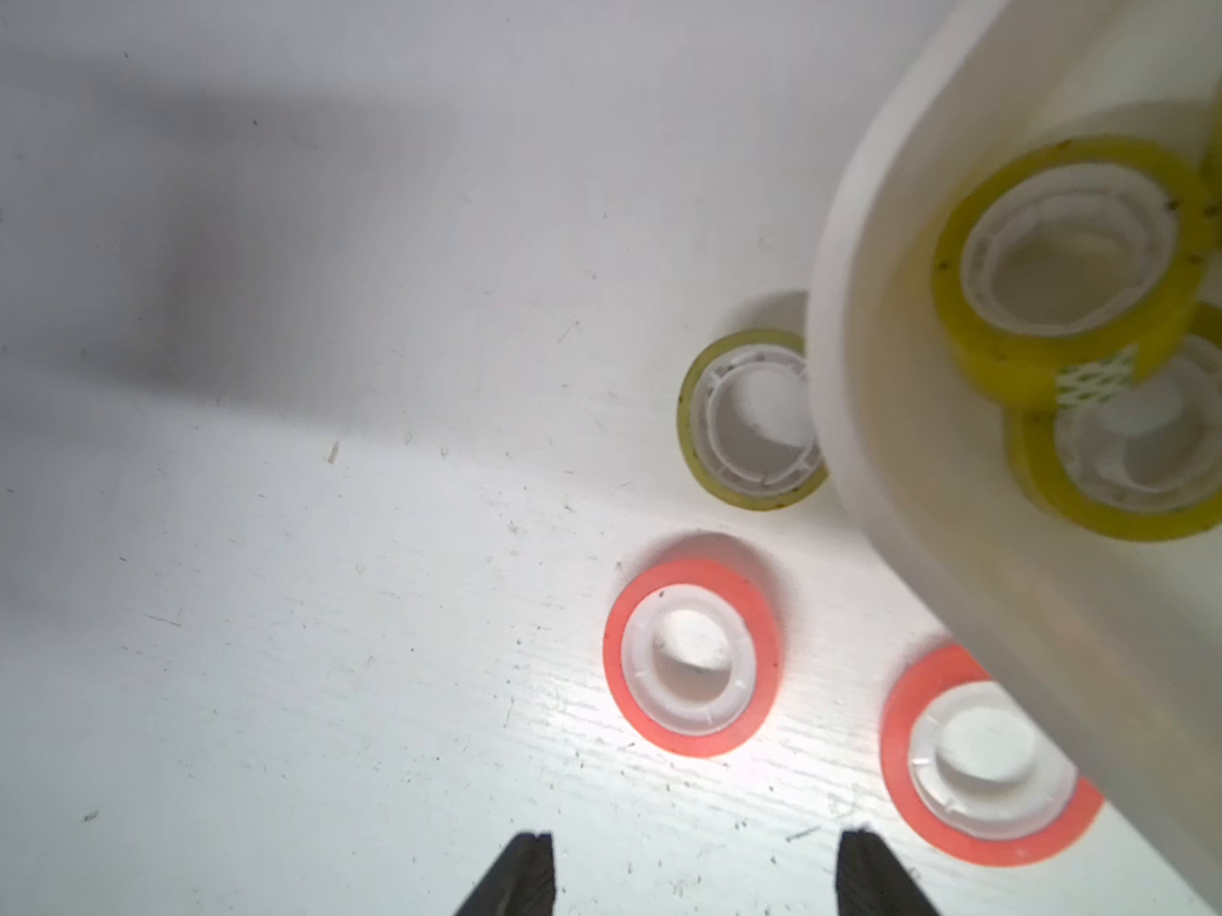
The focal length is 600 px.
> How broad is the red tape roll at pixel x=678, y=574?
5cm.
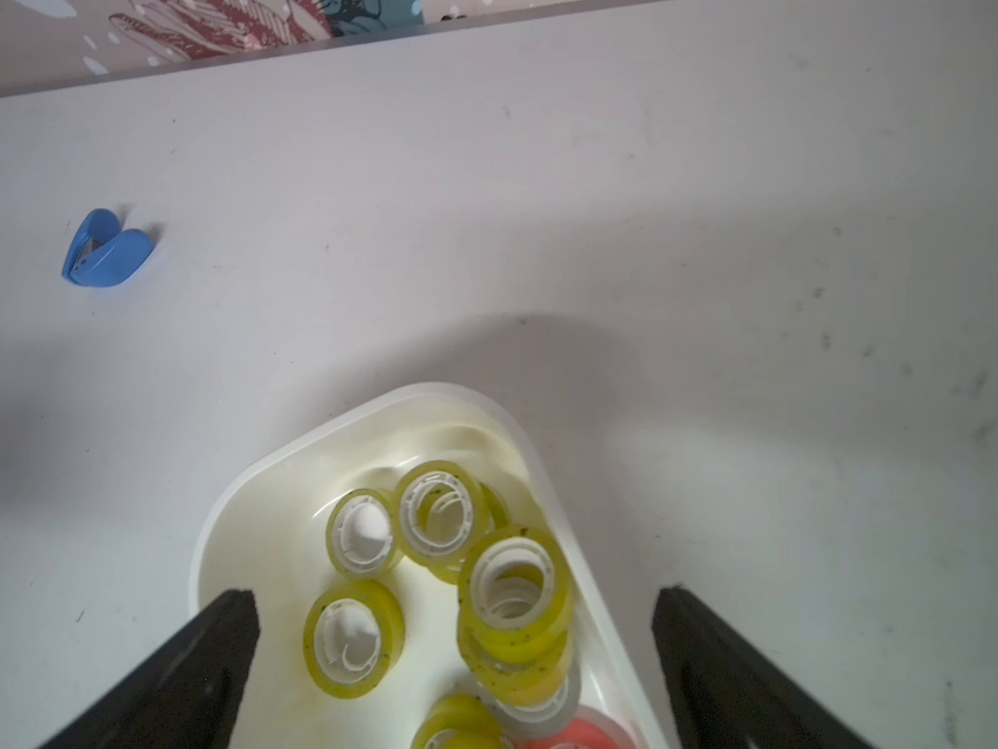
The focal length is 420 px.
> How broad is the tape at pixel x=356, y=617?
5cm.
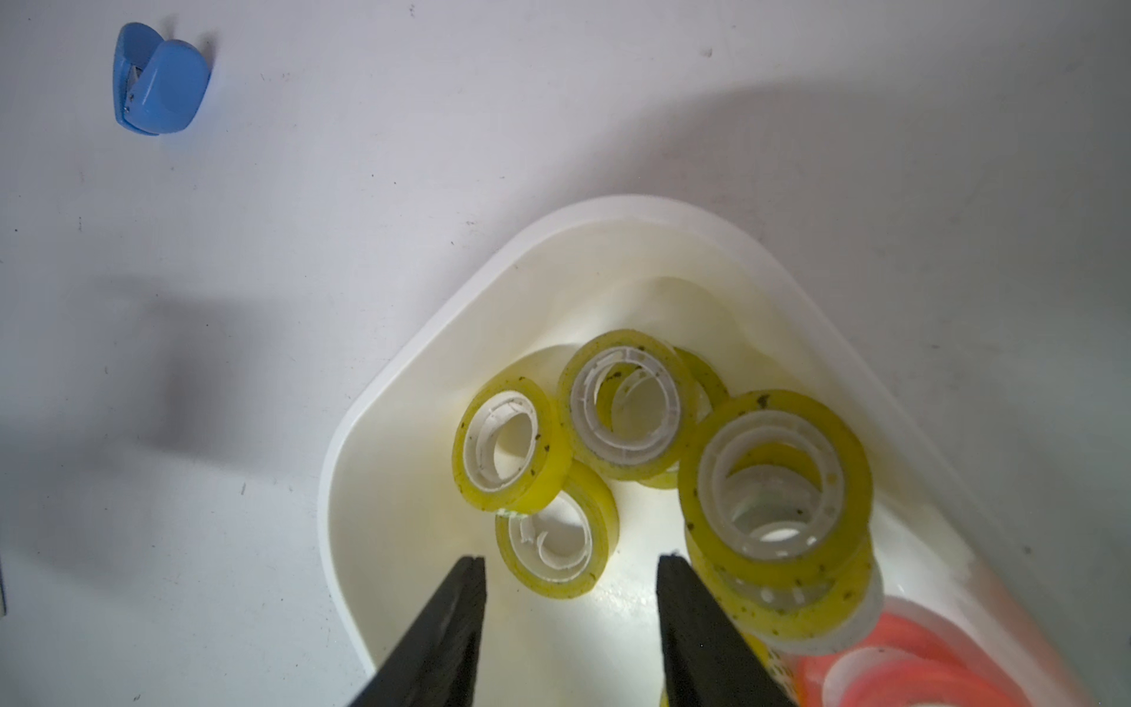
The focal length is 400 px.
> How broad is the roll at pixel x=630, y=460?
4cm.
